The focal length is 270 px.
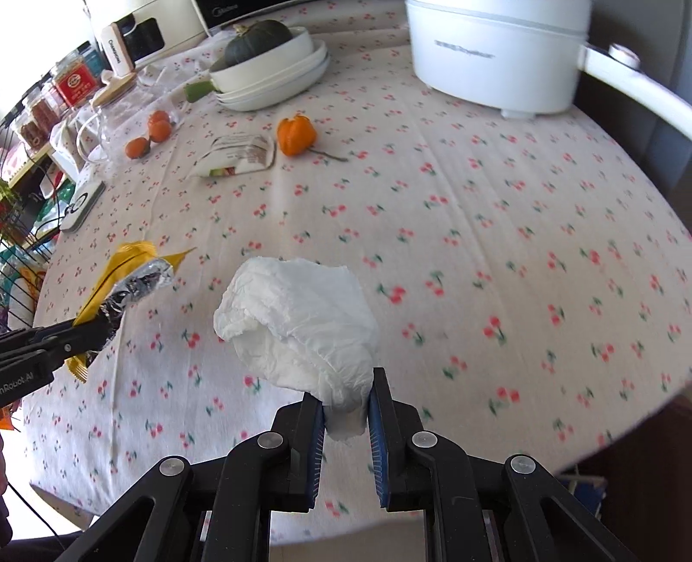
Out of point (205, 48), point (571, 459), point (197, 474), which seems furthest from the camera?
point (205, 48)

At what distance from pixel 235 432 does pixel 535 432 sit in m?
0.184

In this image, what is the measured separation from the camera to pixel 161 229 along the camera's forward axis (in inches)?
11.40

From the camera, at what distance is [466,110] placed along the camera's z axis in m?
0.279

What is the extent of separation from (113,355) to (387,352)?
0.842 feet

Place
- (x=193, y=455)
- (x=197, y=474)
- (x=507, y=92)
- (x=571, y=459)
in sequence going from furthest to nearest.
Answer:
(x=507, y=92)
(x=193, y=455)
(x=571, y=459)
(x=197, y=474)

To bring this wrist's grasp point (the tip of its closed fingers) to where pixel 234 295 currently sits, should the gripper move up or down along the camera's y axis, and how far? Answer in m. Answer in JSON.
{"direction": "up", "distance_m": 0.034}

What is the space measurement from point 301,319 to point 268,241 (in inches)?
5.58

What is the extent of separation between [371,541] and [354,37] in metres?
0.620

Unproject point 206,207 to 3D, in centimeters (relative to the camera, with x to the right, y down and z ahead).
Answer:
(-14.4, -8.4, 28.5)

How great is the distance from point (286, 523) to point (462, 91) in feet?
1.339

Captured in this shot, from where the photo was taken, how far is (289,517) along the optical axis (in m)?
0.143

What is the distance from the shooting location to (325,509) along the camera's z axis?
140mm

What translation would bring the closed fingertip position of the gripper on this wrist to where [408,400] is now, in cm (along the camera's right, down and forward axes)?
(3.2, 2.2, 2.5)

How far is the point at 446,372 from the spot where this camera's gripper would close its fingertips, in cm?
6.0

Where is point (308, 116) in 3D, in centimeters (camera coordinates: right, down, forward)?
(-4.4, -20.3, 31.8)

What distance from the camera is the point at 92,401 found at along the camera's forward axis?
0.214 meters

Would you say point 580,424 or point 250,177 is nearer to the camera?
point 580,424

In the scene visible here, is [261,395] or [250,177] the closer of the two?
[261,395]

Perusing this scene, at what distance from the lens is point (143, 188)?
355mm

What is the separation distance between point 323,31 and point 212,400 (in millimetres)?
538

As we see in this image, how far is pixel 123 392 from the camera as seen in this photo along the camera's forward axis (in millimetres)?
212

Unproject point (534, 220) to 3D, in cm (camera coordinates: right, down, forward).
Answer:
(14.0, -5.1, 19.2)

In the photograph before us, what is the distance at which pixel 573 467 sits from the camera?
113 millimetres

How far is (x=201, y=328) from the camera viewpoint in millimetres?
223

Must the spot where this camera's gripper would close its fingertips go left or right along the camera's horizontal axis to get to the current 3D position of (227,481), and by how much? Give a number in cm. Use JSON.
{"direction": "left", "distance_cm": 2.9}
